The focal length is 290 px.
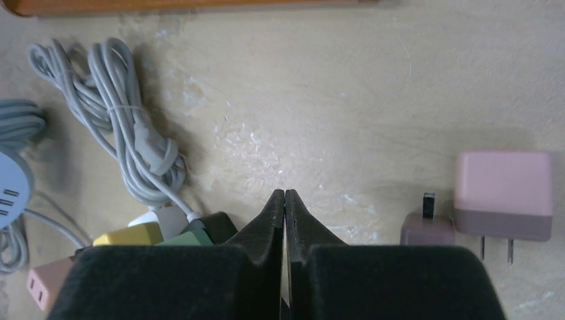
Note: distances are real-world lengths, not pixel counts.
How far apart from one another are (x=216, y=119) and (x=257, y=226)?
188 millimetres

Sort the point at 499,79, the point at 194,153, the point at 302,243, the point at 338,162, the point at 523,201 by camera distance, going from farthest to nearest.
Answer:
the point at 194,153, the point at 338,162, the point at 499,79, the point at 523,201, the point at 302,243

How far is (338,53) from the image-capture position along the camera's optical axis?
21.0cm

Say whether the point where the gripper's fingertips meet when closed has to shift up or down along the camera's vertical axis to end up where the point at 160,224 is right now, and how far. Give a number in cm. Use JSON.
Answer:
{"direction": "down", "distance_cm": 3.7}

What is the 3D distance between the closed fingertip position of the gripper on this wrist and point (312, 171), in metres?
0.07

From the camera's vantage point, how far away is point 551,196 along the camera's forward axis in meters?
0.14

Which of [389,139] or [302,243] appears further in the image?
[389,139]

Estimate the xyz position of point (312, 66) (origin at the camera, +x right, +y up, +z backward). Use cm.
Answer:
(1.9, 7.5, -21.9)

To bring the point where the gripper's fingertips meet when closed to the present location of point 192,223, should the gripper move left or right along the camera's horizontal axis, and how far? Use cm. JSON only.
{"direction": "left", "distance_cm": 7.6}

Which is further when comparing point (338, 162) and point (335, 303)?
point (338, 162)

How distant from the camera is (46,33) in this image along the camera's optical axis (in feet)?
1.31

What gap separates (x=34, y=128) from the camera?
37.4cm

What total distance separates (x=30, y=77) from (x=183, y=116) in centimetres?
32.1

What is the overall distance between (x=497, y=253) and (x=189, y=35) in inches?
11.82

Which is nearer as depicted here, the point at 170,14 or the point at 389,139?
the point at 389,139

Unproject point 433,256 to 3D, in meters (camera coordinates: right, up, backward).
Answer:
(0.017, -0.011, -0.034)

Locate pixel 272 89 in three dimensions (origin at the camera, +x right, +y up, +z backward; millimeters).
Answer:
(-13, 61, -236)

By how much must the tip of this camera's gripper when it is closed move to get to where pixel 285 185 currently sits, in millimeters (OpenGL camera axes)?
(0, -1, -83)

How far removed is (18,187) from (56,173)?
7.0cm

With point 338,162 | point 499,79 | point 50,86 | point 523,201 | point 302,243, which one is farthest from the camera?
point 50,86

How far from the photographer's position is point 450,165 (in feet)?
0.59

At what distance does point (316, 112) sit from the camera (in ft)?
0.72

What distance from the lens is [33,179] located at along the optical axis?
1.128 ft

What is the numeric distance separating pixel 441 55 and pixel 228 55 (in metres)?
0.17

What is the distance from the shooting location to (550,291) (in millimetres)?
159

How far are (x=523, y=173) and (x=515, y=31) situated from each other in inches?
3.31

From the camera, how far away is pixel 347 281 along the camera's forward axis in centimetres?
3.2
